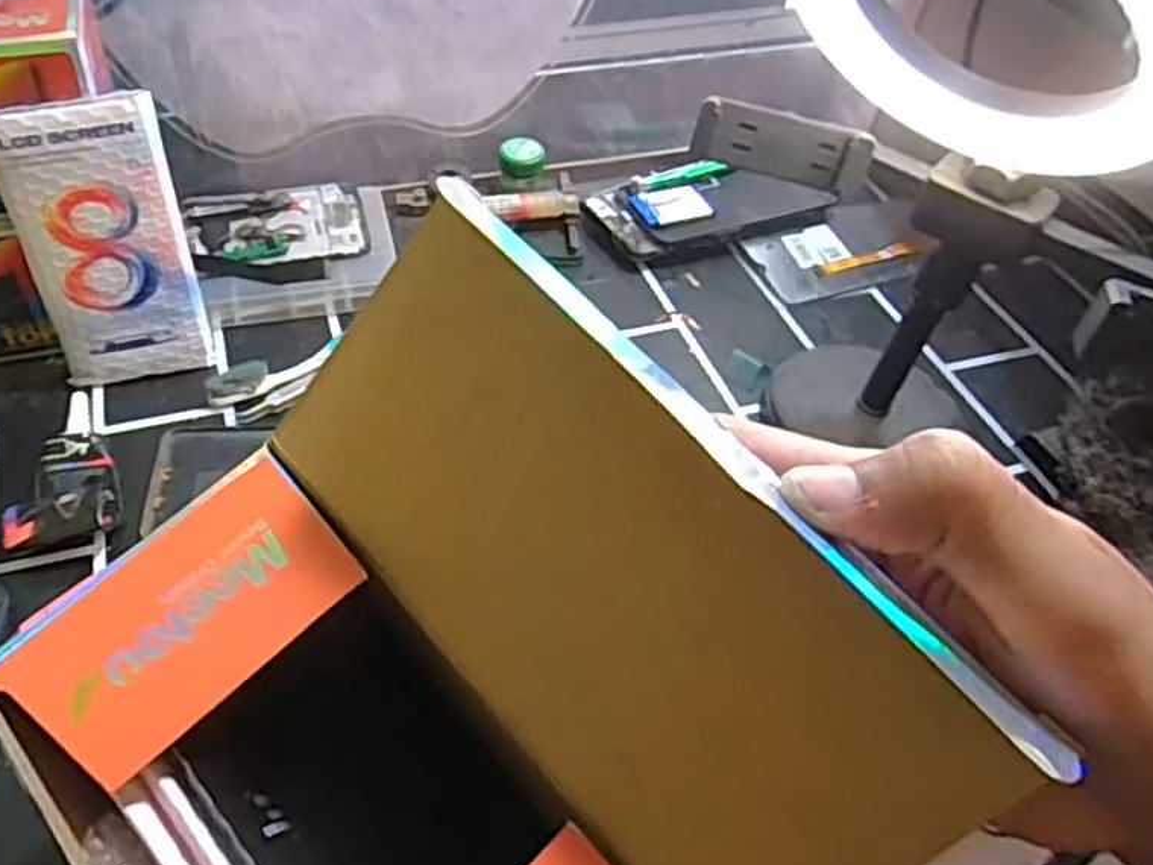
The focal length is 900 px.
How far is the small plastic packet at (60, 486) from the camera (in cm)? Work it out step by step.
Edges: (0, 516), (120, 515)
Real size: about 6.0 cm
Size in the image = sqrt((120 - 0)^2 + (516 - 515)^2) = 120 px
Depth = focal length * real size / size in the image = 900 * 6.0 / 120 = 45.0 cm
